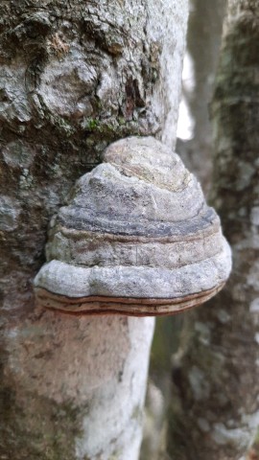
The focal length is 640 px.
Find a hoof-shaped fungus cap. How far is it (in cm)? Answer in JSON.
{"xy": [134, 239], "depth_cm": 48.0}
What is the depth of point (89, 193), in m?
0.501
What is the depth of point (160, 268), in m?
0.480
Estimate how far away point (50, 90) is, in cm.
49.1
